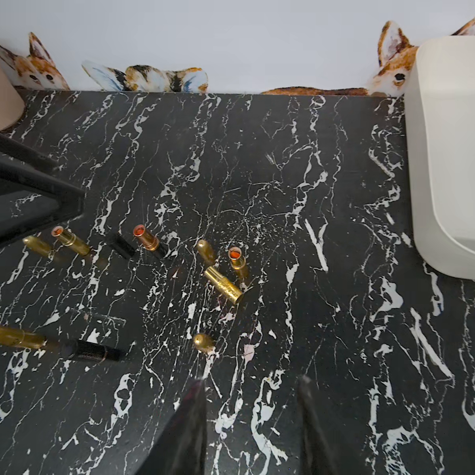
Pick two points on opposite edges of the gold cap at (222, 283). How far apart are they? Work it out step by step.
Real span ≈ 6.0 cm
Endpoints: (206, 270), (239, 298)
Span in the image = √((239 − 206)² + (298 − 270)²) = 43 px
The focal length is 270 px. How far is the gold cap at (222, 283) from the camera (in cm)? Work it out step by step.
Depth = focal length × real span / span in the image = 270 × 6.0 / 43 = 37.7 cm
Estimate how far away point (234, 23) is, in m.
0.470
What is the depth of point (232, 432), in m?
0.068
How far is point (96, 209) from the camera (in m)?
0.453
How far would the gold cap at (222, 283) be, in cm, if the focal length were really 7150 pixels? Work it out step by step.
Depth = focal length × real span / span in the image = 7150 × 6.0 / 43 = 997.7 cm
